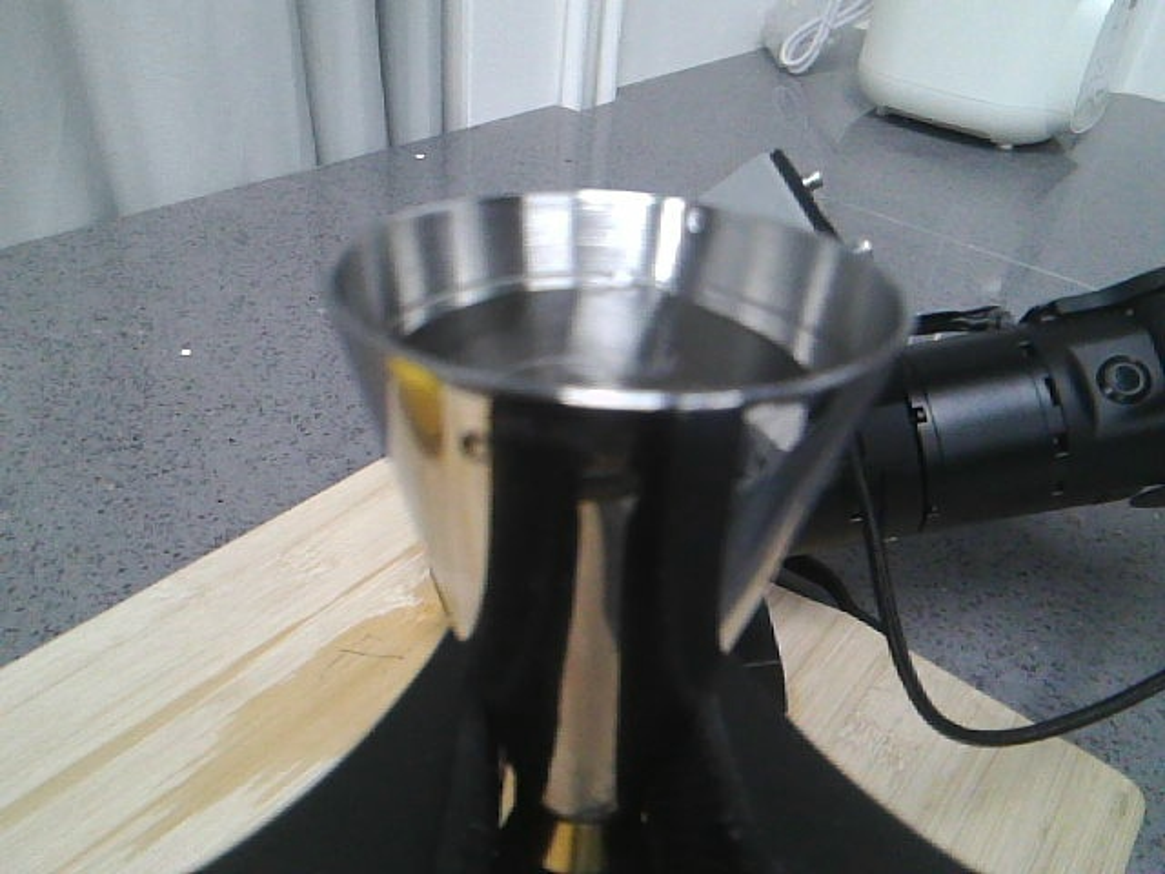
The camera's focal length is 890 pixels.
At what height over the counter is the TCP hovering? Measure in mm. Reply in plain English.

The tool tip's height over the counter is 161 millimetres.

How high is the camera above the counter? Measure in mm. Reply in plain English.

The camera is 254 millimetres above the counter.

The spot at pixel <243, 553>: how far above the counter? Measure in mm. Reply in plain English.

Relative to the counter, the height of the spot at pixel <243, 553> is 18 millimetres.

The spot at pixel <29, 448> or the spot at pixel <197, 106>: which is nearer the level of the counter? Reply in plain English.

Of the spot at pixel <29, 448> and the spot at pixel <197, 106>, the spot at pixel <29, 448> is lower.

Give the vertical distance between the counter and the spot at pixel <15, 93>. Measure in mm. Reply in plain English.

Measured up from the counter, the spot at pixel <15, 93> is at 80 millimetres.

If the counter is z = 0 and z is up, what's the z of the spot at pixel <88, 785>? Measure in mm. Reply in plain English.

Relative to the counter, the height of the spot at pixel <88, 785> is 17 millimetres.

